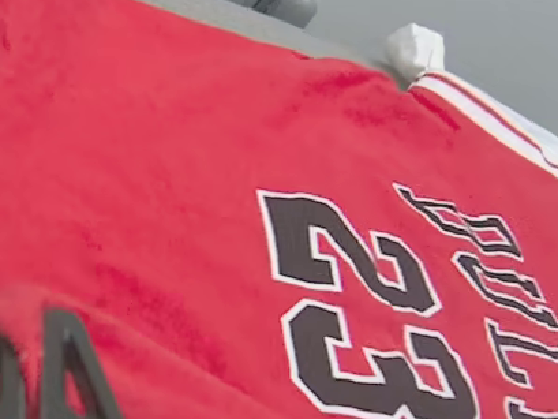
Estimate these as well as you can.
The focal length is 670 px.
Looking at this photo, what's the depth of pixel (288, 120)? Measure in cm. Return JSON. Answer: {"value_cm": 32.5}
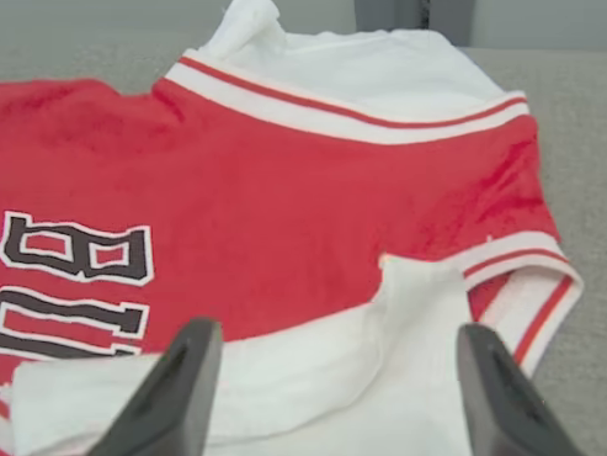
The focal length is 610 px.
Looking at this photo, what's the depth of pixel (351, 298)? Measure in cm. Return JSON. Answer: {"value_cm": 19.6}
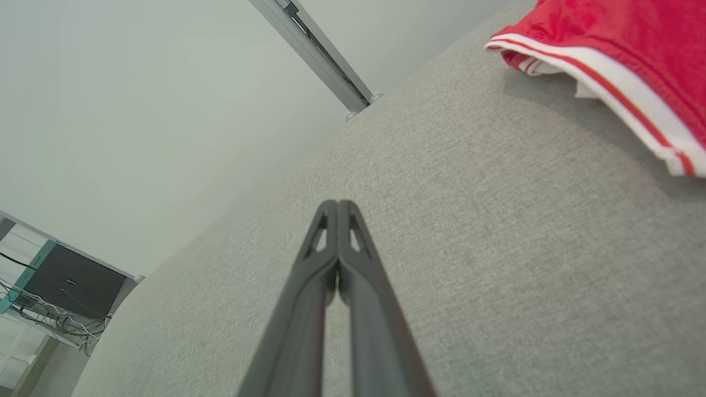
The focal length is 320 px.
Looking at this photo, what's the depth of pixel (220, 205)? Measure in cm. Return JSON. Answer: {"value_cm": 90.5}
